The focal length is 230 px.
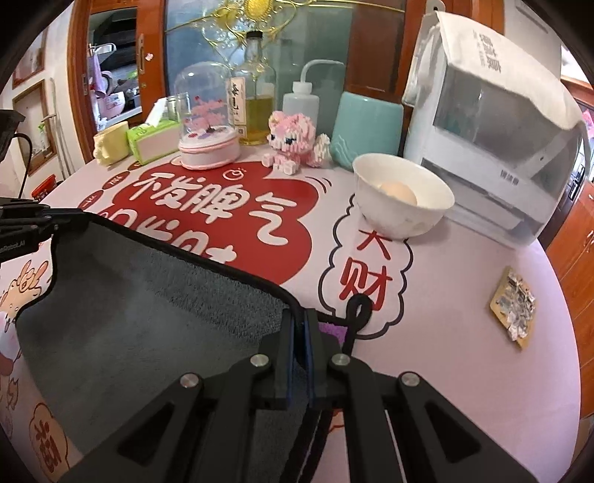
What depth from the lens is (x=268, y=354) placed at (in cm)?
8.0

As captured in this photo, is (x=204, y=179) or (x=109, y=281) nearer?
(x=109, y=281)

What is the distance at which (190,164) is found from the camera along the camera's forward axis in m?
0.309

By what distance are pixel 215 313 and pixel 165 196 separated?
20.9 centimetres

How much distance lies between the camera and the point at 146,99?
19.19 inches

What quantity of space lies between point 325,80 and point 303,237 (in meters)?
0.328

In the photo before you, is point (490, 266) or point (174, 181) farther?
point (174, 181)

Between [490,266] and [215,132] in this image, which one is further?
[215,132]

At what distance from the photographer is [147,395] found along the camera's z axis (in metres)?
0.098

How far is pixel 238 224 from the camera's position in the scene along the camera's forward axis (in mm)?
229

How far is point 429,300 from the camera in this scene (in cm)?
17.7

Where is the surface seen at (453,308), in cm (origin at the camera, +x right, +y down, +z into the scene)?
(14.4, 4.9, 17.1)

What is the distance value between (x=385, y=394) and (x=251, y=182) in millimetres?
286

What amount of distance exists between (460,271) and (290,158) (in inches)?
10.48

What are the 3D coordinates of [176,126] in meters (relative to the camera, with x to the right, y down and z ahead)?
(-0.237, -0.253, 0.345)

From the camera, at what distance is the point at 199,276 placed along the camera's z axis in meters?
0.167

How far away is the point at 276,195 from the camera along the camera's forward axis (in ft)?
0.887

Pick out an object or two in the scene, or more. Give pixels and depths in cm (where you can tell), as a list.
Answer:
- white appliance [501, 149]
- towel [149, 316]: 13.6 cm
- small board [513, 308]
- white bowl [402, 197]
